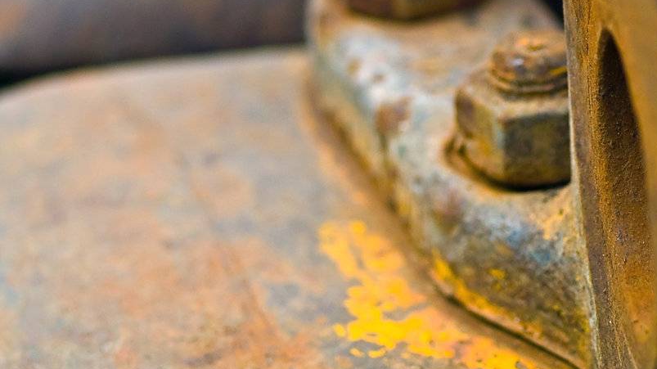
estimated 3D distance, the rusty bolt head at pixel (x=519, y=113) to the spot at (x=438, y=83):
5 centimeters.
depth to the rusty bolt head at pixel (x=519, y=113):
51 centimeters.
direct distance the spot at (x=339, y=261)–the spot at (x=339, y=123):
5 centimeters.
